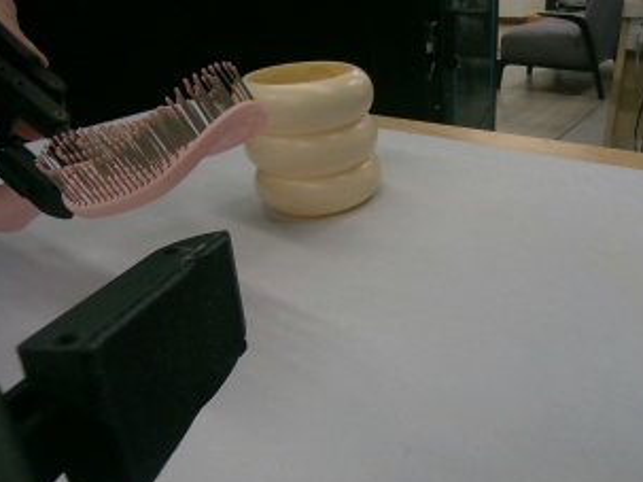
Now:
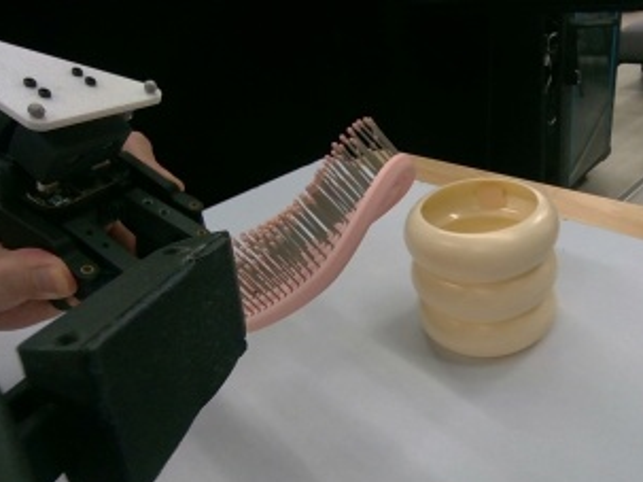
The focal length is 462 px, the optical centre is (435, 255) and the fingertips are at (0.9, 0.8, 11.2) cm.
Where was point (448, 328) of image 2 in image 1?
[278, 189]
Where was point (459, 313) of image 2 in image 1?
[286, 170]
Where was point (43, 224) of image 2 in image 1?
out of view
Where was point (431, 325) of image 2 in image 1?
[266, 192]
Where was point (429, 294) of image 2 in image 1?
[263, 158]
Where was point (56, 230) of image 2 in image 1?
out of view
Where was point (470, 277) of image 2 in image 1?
[291, 127]
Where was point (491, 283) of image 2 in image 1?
[310, 134]
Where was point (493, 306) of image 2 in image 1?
[315, 159]
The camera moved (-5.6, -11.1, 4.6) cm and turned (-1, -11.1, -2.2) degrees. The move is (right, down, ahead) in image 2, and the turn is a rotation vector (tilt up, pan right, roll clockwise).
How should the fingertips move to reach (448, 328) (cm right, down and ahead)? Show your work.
In image 1: (278, 189)
Lens distortion: small
Without the rotation = (278, 189) rotated by (1, 11.1, 2.2) degrees = (375, 180)
Shift in y = 180 - 328 = -148 px
Pixels from centre = 180 - 255 = -75 px
Depth = (focal length * move down - pixels from centre * move ahead) / shift = (462 * (-11.1) - (-75) * 4.6) / (-148) = (-5128.2 - (-345)) / (-148) = -4783.2 / (-148) = 32.3 cm
Right of the camera = (x - centre x) * depth / focal length = (448 - 435) * 32.3 / 462 = 0.9 cm
Down from the camera = (y - centre y) * depth / focal length = (328 - 255) * 32.3 / 462 = 5.1 cm
Offset = (right, down, depth) - fingertips = (0.9, 5.1, 32.3) - (0.9, 0.8, 11.2) = (0.0, 4.3, 21.1) cm
Between the fingers? no
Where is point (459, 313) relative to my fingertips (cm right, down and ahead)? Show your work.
In image 1: (286, 170)
Lens distortion: small
Without the rotation = (286, 170) rotated by (1, 11.1, 2.2) degrees = (383, 162)
Shift in y = 162 - 313 = -151 px
Pixels from centre = 162 - 255 = -93 px
Depth = (focal length * move down - pixels from centre * move ahead) / shift = (462 * (-11.1) - (-93) * 4.6) / (-151) = (-5128.2 - (-427.8)) / (-151) = -4700.4 / (-151) = 31.1 cm
Right of the camera = (x - centre x) * depth / focal length = (459 - 435) * 31.1 / 462 = 1.6 cm
Down from the camera = (y - centre y) * depth / focal length = (313 - 255) * 31.1 / 462 = 3.9 cm
Offset = (right, down, depth) - fingertips = (1.6, 3.9, 31.1) - (0.9, 0.8, 11.2) = (0.7, 3.1, 19.9) cm
Between the fingers? no
